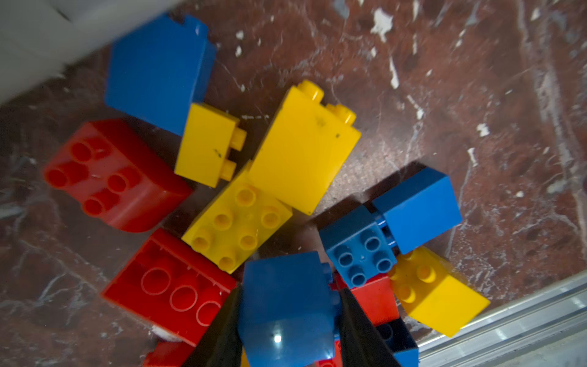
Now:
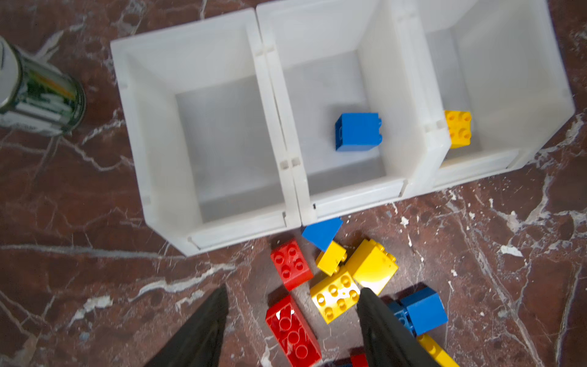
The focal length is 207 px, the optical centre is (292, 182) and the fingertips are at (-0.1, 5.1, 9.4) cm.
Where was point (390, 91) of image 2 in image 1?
out of view
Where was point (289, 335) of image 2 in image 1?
[174, 297]
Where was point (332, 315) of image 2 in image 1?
[233, 259]
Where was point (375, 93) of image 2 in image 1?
out of view
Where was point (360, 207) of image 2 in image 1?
out of view
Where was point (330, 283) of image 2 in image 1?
[213, 209]
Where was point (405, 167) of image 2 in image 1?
out of view
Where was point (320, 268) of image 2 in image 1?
[181, 175]
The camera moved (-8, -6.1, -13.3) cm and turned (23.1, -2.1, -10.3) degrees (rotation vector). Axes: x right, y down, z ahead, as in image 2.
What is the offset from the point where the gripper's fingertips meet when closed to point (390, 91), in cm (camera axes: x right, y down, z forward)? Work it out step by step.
In image 1: out of view, so can't triangulate
Depth by eye ≈ 19.8 cm
Right of the camera ≈ 9.4 cm
Down from the camera ≈ -8.2 cm
From the fingertips = (right, down, depth) - fingertips = (9.4, -8.2, 19.8) - (-0.1, 5.1, 9.4) = (9.5, -13.3, 10.4) cm
Between the fingers? no
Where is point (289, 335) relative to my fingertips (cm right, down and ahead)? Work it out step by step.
In image 1: (174, 297)
Lens distortion: small
With the camera's turn undone = (174, 297) rotated by (-23.1, 2.1, 10.3) degrees = (108, 404)
Shift in x = 108 - 289 = -181 px
Pixels from centre = 108 - 292 = -184 px
Depth = (focal length × move right - pixels from centre × move ahead) / shift = (207 × (-8) - (-184) × (-13.3)) / (-181) = (-1656 - 2447.2) / (-181) = -4103.2 / (-181) = 22.7 cm
Right of the camera ≈ -0.3 cm
Down from the camera ≈ 15.8 cm
From the fingertips = (right, down, depth) - fingertips = (-0.3, 15.8, 22.7) - (-0.1, 5.1, 9.4) = (-0.2, 10.7, 13.3) cm
Between the fingers? no
